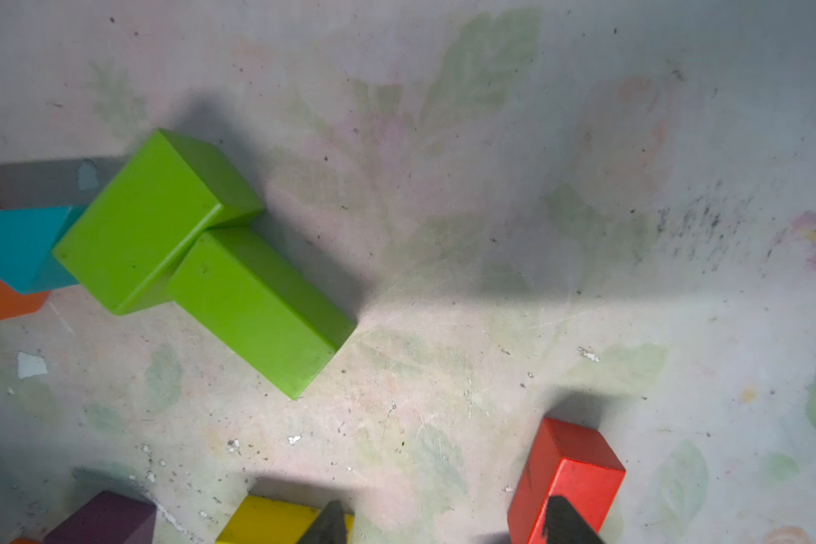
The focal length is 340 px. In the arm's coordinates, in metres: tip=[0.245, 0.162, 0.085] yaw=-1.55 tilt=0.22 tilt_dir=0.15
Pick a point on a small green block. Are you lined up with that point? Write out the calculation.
Small green block: pixel (235, 283)
Where the gripper would land: (441, 384)
Error right in the image ≈ -0.075 m
Error up in the image ≈ 0.051 m
Image right, in the arm's axes = (cos(yaw), sin(yaw)) = (cos(-1.55), sin(-1.55)) = (0.021, -1.000)
Image up, in the arm's axes = (-sin(yaw), cos(yaw)) = (1.000, 0.021)
Move = error right * image right + error up * image up = -0.075 * (0.021, -1.000) + 0.051 * (1.000, 0.021) = (0.049, 0.076) m
Target = tip + move = (0.245, 0.162) + (0.049, 0.076) = (0.294, 0.238) m
Distance to move = sqrt(0.049^2 + 0.076^2) = 0.090 m
Lined up (within 0.02 m)? 0.090 >= 0.02, so no
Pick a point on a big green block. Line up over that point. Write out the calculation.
Big green block: pixel (177, 192)
Where the gripper would land: (441, 384)
Error right in the image ≈ -0.089 m
Error up in the image ≈ 0.080 m
Image right, in the arm's axes = (cos(yaw), sin(yaw)) = (cos(-1.55), sin(-1.55)) = (0.021, -1.000)
Image up, in the arm's axes = (-sin(yaw), cos(yaw)) = (1.000, 0.021)
Move = error right * image right + error up * image up = -0.089 * (0.021, -1.000) + 0.080 * (1.000, 0.021) = (0.078, 0.091) m
Target = tip + move = (0.245, 0.162) + (0.078, 0.091) = (0.323, 0.253) m
Distance to move = sqrt(0.078^2 + 0.091^2) = 0.120 m
Lined up before the move (within 0.02 m)? 0.120 >= 0.02, so no
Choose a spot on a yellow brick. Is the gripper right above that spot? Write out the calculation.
Yellow brick: pixel (266, 528)
Where the gripper would land: (441, 384)
Error right in the image ≈ -0.084 m
Error up in the image ≈ -0.065 m
Image right, in the arm's axes = (cos(yaw), sin(yaw)) = (cos(-1.55), sin(-1.55)) = (0.021, -1.000)
Image up, in the arm's axes = (-sin(yaw), cos(yaw)) = (1.000, 0.021)
Move = error right * image right + error up * image up = -0.084 * (0.021, -1.000) + (-0.065) * (1.000, 0.021) = (-0.067, 0.083) m
Target = tip + move = (0.245, 0.162) + (-0.067, 0.083) = (0.178, 0.245) m
Distance to move = sqrt((-0.067)^2 + 0.083^2) = 0.107 m
Lined up (within 0.02 m)? 0.107 >= 0.02, so no
